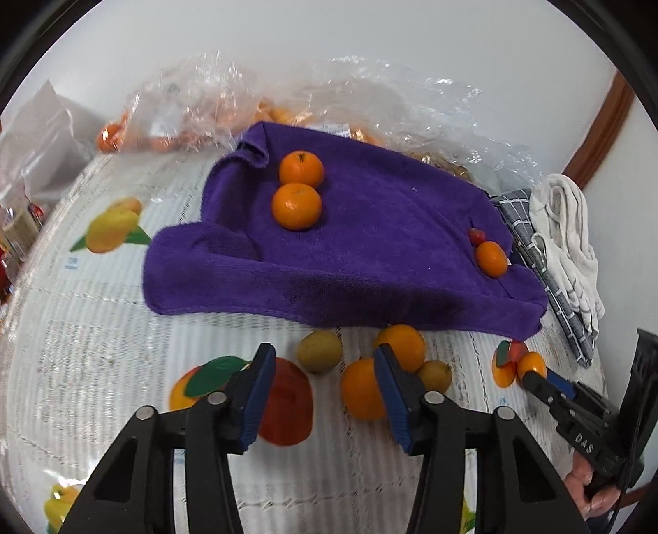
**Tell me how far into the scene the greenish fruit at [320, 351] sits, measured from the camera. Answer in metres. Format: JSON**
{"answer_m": 0.13}

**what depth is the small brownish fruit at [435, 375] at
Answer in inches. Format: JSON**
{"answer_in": 5}

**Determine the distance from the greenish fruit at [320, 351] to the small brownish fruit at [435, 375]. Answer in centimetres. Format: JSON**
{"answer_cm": 7}

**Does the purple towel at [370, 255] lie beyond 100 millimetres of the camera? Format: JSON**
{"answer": true}

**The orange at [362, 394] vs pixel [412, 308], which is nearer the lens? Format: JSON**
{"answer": "orange at [362, 394]"}

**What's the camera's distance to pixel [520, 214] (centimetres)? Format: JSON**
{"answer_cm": 32}

